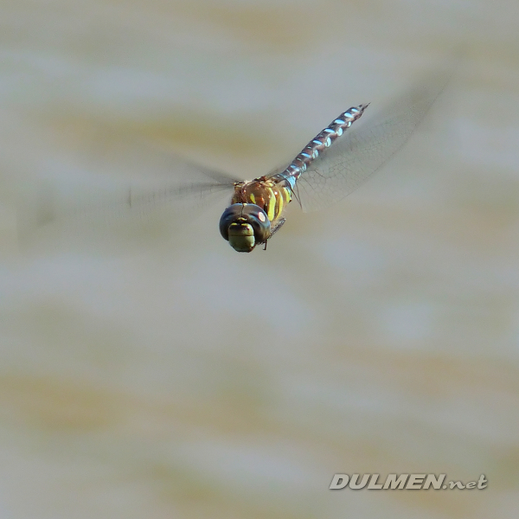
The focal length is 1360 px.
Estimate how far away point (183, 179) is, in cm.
23.9
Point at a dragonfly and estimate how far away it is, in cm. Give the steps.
Location: (306, 169)
Opposite edges: (50, 214), (448, 79)
Span in pixels = √((448 − 50)² + (214 − 79)²) = 420 px
Actual span ≈ 7.5 cm
Depth = focal length × actual span / span in pixels = 1360 × 7.5 / 420 = 24.3 cm
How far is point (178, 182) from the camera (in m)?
0.238
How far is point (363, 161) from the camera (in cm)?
24.1
